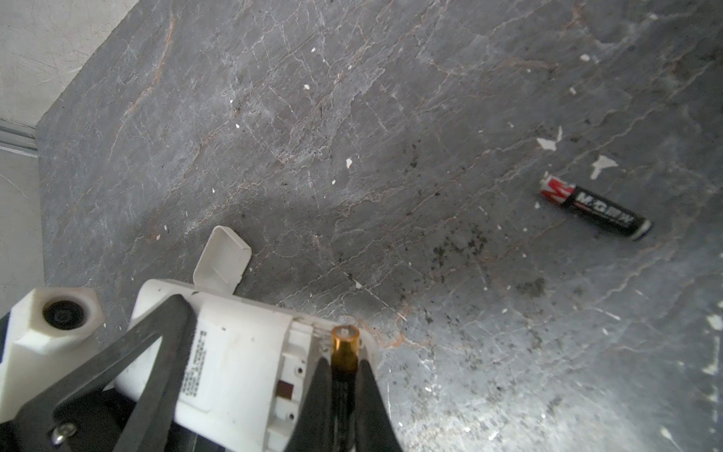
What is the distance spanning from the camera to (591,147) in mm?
124

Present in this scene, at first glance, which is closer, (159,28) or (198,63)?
(198,63)

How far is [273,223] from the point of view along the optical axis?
199 mm

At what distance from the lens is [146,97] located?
0.28 m

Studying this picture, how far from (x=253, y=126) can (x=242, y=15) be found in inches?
4.00

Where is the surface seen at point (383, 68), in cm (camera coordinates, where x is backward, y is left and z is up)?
(-17.0, -2.5, 10.0)

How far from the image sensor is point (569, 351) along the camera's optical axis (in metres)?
0.12

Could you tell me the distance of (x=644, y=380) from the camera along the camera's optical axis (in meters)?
0.11

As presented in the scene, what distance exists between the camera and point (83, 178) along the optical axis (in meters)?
0.33

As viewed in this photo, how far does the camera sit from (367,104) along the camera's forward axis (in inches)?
6.82

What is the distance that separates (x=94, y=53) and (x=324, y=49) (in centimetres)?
36.5

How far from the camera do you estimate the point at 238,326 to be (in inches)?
3.93

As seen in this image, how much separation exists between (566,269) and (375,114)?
0.14 metres

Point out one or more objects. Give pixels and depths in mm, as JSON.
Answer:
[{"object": "silver screw", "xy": [64, 430], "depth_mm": 100}]

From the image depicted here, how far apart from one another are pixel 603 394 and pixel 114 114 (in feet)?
1.60

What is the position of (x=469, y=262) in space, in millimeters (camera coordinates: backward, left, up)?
(-142, -69, -19)

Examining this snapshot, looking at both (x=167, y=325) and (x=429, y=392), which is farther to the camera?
(x=429, y=392)
